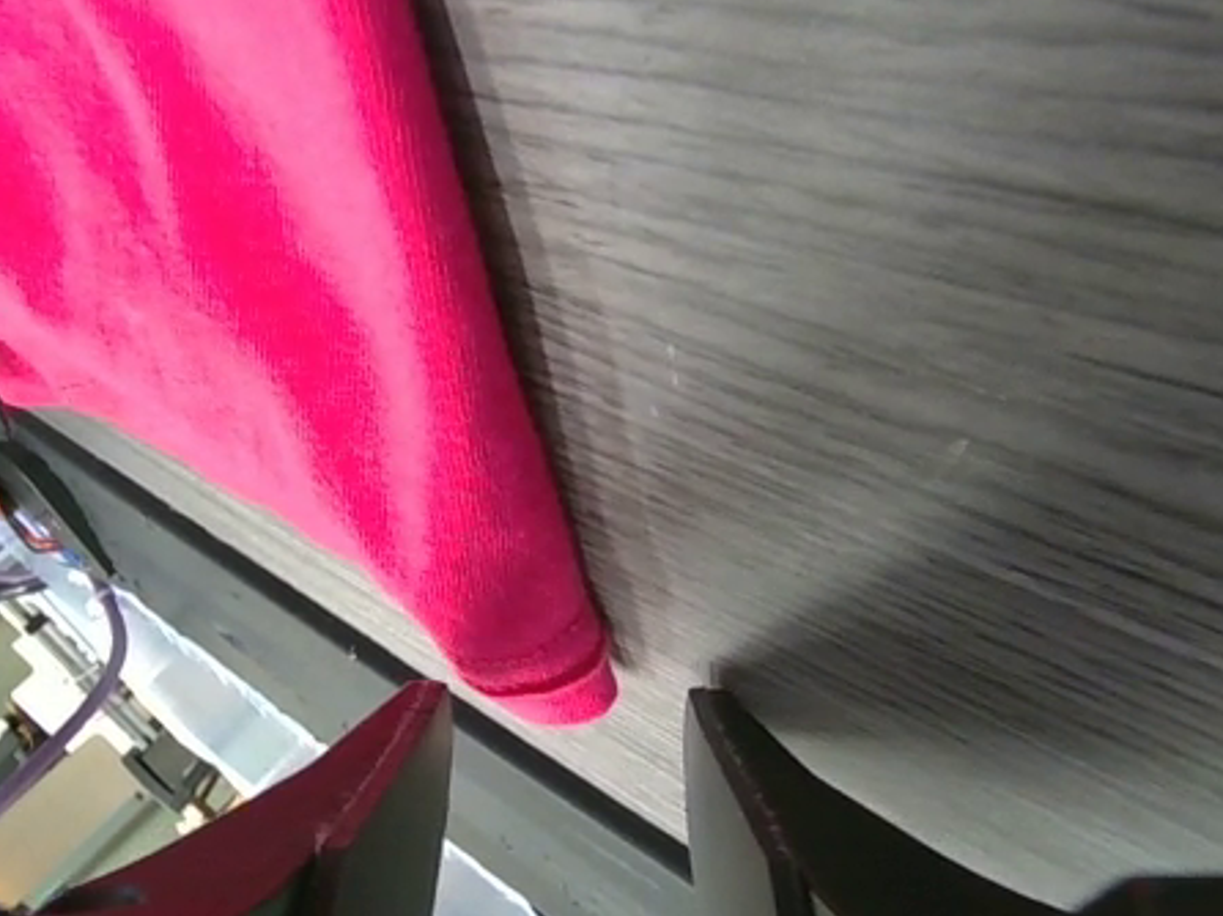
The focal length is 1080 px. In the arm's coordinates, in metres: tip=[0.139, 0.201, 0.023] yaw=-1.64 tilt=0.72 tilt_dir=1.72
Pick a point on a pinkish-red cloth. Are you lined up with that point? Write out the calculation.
Pinkish-red cloth: at (143, 138)
Spot straight below the gripper: (581, 679)
Gap right in the picture ≈ -0.063 m
Gap up in the picture ≈ 0.059 m
Picture right, in the arm's axes = (cos(yaw), sin(yaw)) = (cos(-1.64), sin(-1.64)) = (-0.069, -0.998)
Picture up, in the arm's axes = (-sin(yaw), cos(yaw)) = (0.998, -0.069)
Move = gap right · picture right + gap up · picture up = -0.063 · (-0.069, -0.998) + 0.059 · (0.998, -0.069) = (0.063, 0.059) m
Goal = tip + move = (0.139, 0.201) + (0.063, 0.059) = (0.202, 0.260) m
Length of the move = √(0.063² + 0.059²) = 0.086 m
Lined up (within 0.02 m)? 0.086 ≥ 0.02, so no
